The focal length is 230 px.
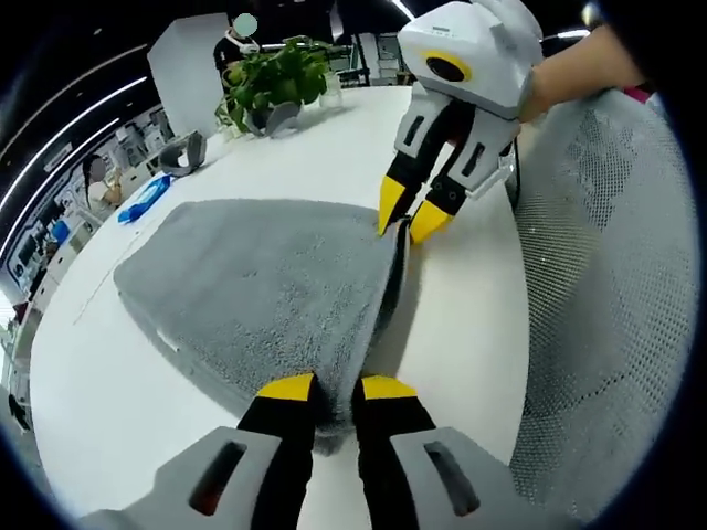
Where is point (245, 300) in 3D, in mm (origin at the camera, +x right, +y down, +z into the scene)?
(-70, 23, 156)

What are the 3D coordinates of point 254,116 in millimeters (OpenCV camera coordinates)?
(-256, -437, 533)

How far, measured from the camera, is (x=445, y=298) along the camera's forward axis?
14.7cm

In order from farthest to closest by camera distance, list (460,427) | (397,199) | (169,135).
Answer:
1. (169,135)
2. (397,199)
3. (460,427)

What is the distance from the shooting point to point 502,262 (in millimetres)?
158

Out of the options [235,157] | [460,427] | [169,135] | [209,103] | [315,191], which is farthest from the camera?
[169,135]

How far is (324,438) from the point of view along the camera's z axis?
101mm

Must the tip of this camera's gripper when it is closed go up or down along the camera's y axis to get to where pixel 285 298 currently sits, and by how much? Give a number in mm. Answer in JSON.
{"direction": "up", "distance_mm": 30}

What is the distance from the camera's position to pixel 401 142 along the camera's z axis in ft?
0.51

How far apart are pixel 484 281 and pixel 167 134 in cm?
425.2

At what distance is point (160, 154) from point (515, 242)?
811 mm

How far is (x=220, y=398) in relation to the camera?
0.12 m

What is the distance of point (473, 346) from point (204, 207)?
335mm

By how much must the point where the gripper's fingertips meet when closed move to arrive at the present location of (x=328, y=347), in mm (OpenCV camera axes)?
(-6, -7, 0)

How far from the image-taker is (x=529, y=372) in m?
0.10

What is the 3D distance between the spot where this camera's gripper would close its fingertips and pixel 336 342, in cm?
1.0

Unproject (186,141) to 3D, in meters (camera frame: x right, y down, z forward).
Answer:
(-0.466, -0.374, 0.498)

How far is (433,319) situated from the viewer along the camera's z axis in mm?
139

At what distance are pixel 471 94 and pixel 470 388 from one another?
17.4 centimetres

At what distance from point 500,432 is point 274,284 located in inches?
6.95

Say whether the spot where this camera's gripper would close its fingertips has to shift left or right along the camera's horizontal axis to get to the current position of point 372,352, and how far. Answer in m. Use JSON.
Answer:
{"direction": "right", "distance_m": 0.020}

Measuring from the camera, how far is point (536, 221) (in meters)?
0.16

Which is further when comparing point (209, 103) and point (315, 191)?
point (209, 103)

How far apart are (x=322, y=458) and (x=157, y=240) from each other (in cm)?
32.7

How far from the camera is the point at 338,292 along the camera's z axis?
5.94 inches

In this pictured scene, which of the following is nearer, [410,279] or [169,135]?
[410,279]
